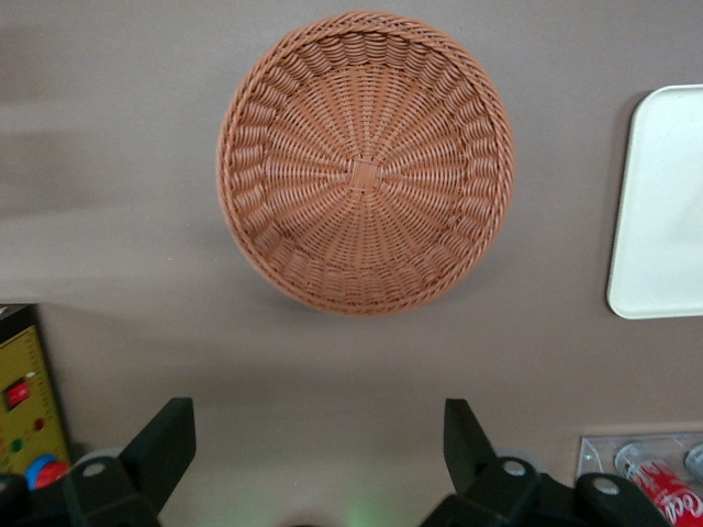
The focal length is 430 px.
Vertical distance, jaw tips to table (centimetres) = 33.8
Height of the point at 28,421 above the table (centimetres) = 5.7
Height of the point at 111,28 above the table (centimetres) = 0.0
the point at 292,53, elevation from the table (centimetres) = 4.5
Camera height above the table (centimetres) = 47.8
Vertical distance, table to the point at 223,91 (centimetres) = 0.0
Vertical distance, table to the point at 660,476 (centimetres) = 6.7
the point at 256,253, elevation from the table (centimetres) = 5.3
